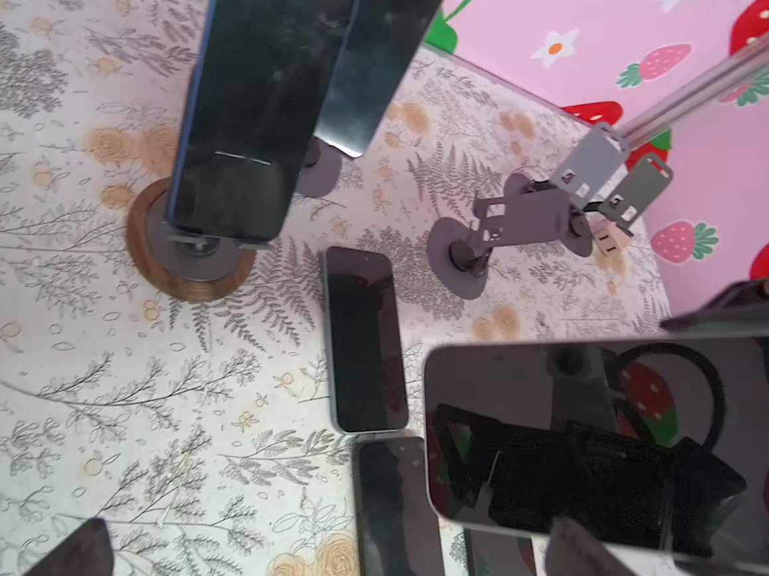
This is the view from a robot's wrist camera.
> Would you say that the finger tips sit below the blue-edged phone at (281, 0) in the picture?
Yes
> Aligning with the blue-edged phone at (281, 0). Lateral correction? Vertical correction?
0.021 m to the left / 0.108 m up
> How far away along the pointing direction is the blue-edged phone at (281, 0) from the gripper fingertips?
Around 0.188 m
